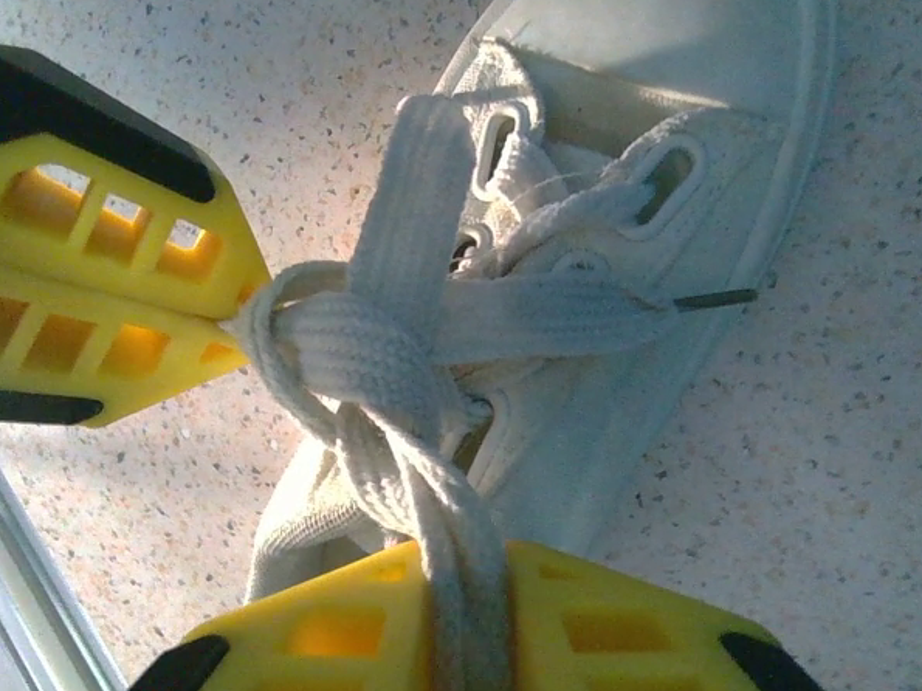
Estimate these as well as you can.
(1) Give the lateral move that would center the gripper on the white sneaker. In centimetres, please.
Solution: 3.5 cm right or so.
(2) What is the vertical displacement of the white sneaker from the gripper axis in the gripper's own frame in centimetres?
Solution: Target offset 5.9 cm up.
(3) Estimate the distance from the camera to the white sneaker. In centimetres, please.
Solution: Estimated at 13.0 cm.
